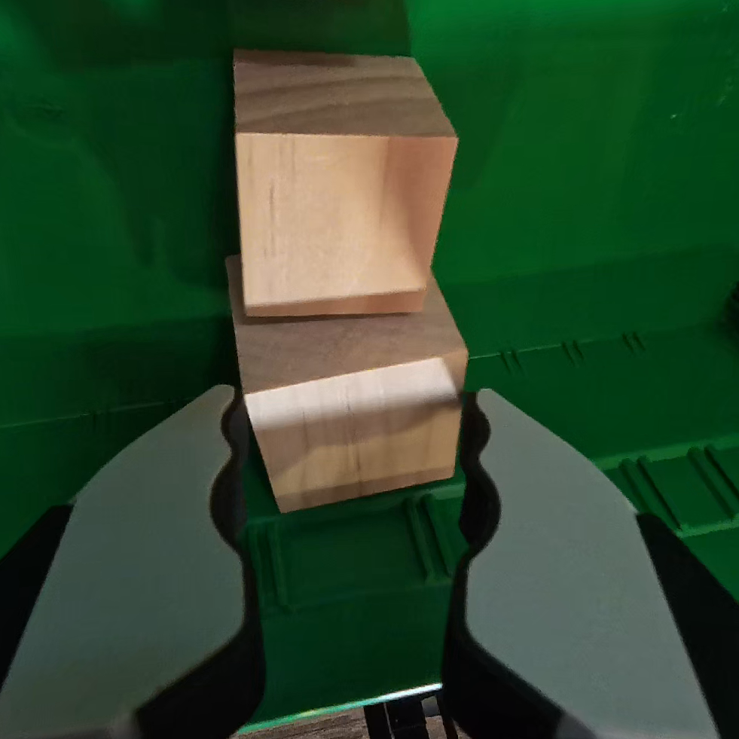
viewer distance to the point at column 645, row 146 (centimetres): 17.2
the point at column 56, row 410/the point at column 673, row 693 closer to camera: point at column 673, row 693
nearer the camera, the point at column 545, row 467 or the point at column 708, row 77: point at column 545, row 467
the point at column 16, row 333 range from camera (centimetres): 16.7
camera range to the point at column 345, row 111 (centimetres): 11.5
